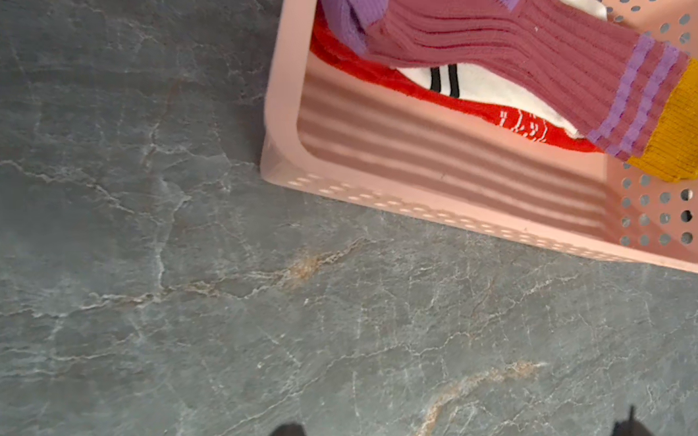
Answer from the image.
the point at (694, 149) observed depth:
0.260 m
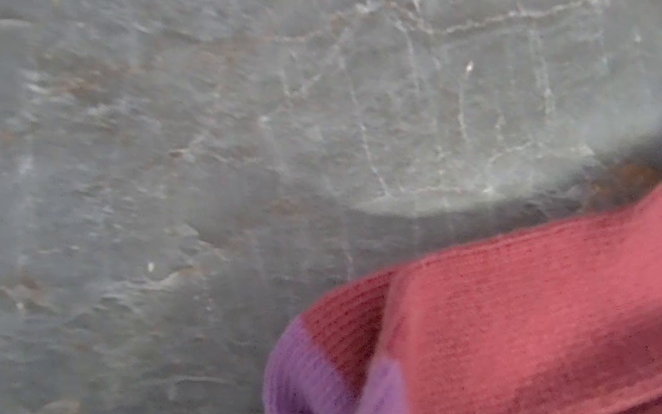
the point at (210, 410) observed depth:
0.093 m
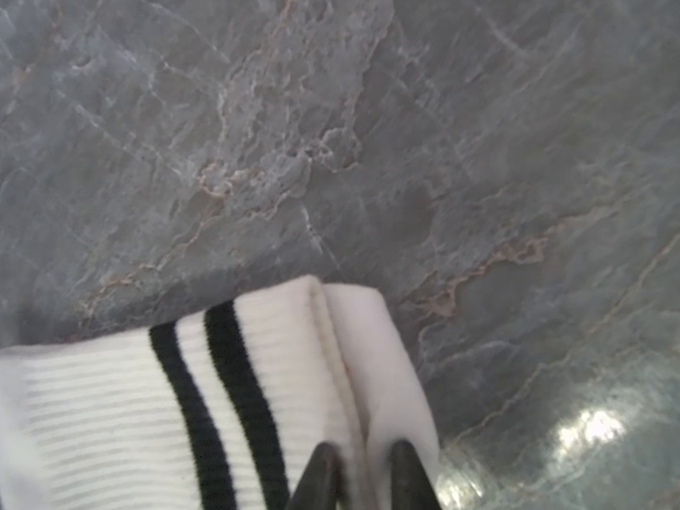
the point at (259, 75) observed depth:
0.102 m
